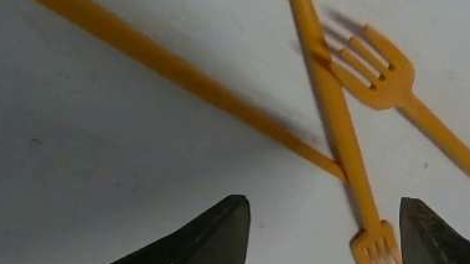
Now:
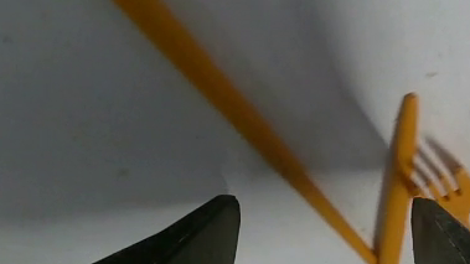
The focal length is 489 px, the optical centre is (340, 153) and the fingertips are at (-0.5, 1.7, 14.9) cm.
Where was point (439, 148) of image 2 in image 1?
[347, 21]
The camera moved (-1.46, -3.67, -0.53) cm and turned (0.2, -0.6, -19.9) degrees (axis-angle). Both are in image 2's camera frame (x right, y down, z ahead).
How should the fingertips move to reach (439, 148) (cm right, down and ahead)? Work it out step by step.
In image 1: (347, 21)
Lens distortion: small
With the camera's turn undone = (347, 21) rotated by (-0.2, 0.6, 19.9) degrees = (396, 34)
Parallax in y = 34 - 148 = -114 px
Pixels from centre = 34 - 153 = -119 px
Depth = (focal length * move down - pixels from centre * move ahead) / parallax = (489 * (-3.67) - (-119) * (-0.53)) / (-114) = (-1794.63 - 63.07) / (-114) = -1857.7 / (-114) = 16.3 cm
Right of the camera = (x - centre x) * depth / focal length = (439 - 340) * 16.3 / 489 = 3.3 cm
Down from the camera = (y - centre y) * depth / focal length = (148 - 153) * 16.3 / 489 = -0.2 cm
From the fingertips = (right, down, depth) - fingertips = (3.3, -0.2, 16.3) - (-0.5, 1.7, 14.9) = (3.8, -1.9, 1.4) cm
Would the fingertips close on that exact spot? no
